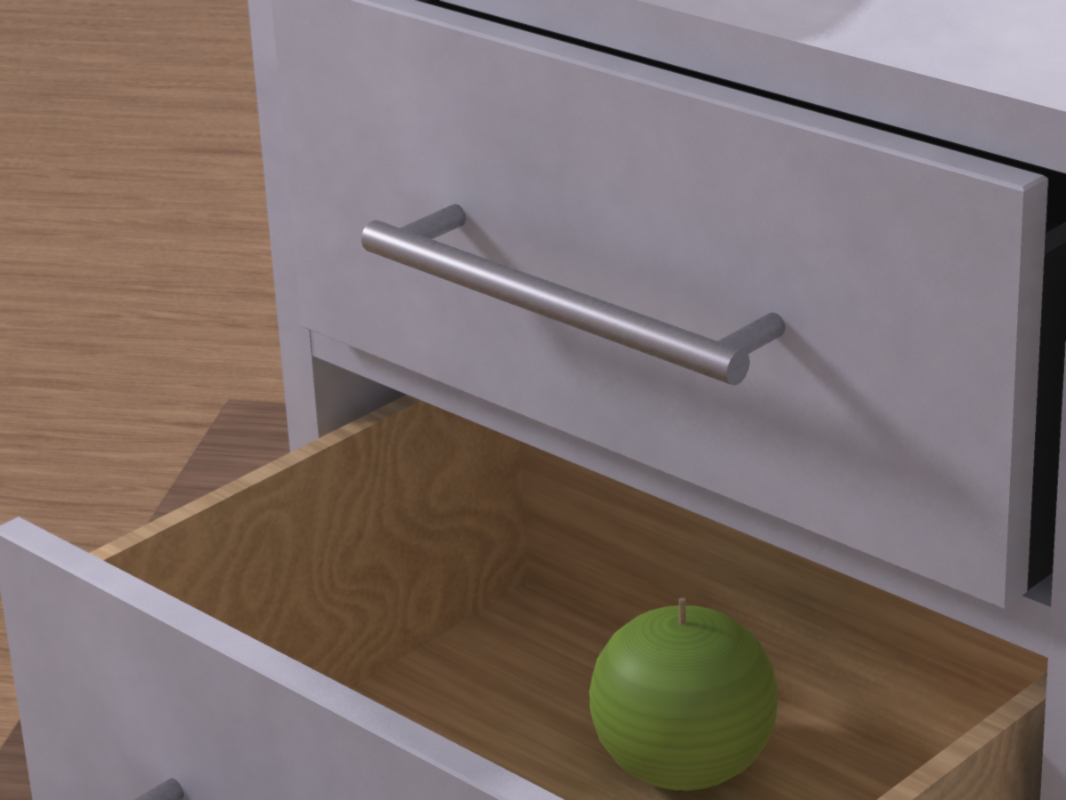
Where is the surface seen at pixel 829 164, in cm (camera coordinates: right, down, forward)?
(8.7, -6.9, 78.4)

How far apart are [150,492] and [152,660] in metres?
2.141

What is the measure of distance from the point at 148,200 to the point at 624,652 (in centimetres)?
285.2

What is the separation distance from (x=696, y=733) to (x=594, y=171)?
219 mm

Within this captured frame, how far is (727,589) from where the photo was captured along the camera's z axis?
3.404 feet

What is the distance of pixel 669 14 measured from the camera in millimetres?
823

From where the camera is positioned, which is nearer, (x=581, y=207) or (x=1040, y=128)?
(x=1040, y=128)

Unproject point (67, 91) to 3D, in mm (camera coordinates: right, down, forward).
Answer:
(-719, -477, 4141)

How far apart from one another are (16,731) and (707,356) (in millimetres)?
410

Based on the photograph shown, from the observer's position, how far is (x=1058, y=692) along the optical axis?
812 mm

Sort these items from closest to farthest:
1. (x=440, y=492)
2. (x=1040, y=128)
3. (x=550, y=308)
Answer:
(x=1040, y=128) → (x=550, y=308) → (x=440, y=492)

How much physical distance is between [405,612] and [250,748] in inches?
9.01

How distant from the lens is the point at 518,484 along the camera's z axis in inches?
43.28

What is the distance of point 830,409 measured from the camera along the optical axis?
81.9cm

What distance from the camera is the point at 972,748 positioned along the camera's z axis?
818 millimetres

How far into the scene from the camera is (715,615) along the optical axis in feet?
3.215

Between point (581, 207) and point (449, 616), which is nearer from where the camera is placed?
point (581, 207)

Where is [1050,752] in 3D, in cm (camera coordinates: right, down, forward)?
(15.9, 10.8, 82.3)

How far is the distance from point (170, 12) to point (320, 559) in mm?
3542

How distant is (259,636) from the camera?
3.319ft

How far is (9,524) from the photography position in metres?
0.913

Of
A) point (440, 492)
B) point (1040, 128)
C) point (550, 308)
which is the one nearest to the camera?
point (1040, 128)

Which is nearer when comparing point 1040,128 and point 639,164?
point 1040,128
